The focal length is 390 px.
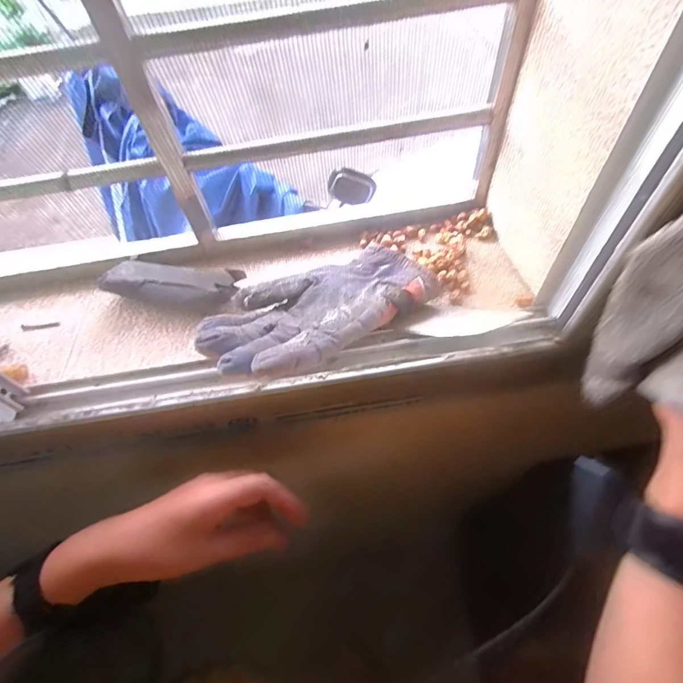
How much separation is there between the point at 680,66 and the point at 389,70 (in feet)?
1.649

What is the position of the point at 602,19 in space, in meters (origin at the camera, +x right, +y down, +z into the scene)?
(0.198, -0.245, 0.299)

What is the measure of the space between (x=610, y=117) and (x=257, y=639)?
4.120ft

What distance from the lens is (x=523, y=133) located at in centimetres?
42.9

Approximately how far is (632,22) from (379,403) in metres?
0.344

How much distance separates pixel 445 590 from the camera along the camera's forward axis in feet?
3.147

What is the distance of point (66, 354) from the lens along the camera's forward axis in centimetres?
48.3

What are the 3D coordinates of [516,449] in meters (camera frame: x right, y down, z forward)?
(0.414, 0.256, 0.933)

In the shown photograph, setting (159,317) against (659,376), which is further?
(159,317)

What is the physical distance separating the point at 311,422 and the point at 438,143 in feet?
3.734

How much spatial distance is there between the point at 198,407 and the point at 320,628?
3.213 feet

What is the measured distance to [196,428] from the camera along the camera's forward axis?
0.377m

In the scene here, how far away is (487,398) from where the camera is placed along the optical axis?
0.982 meters

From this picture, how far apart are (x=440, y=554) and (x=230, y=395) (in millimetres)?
904

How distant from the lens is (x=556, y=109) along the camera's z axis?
0.368 m

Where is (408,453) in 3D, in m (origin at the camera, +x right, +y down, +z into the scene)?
(0.185, 0.310, 1.091)

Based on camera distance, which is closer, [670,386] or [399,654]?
[670,386]

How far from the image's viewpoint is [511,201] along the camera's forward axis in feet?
1.567

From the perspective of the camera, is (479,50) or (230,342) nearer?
(230,342)

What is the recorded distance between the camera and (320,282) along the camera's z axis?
0.442 meters

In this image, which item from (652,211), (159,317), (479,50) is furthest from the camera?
(479,50)

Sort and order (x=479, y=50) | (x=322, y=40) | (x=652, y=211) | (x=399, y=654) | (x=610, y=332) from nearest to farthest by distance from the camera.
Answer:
(x=652, y=211) → (x=610, y=332) → (x=322, y=40) → (x=479, y=50) → (x=399, y=654)

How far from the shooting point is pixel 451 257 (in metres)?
0.508
